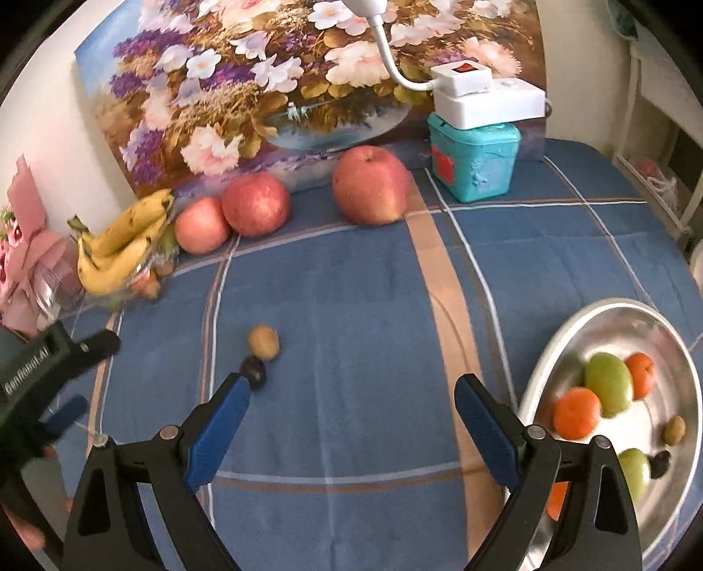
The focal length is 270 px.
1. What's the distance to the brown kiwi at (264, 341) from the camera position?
Somewhere near 0.198 m.
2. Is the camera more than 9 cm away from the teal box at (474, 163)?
yes
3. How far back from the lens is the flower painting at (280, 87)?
I'd say 0.218 m.
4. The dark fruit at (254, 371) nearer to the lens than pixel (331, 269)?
yes
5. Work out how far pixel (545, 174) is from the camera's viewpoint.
Depth: 0.260 m.
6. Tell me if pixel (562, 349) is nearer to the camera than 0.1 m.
no
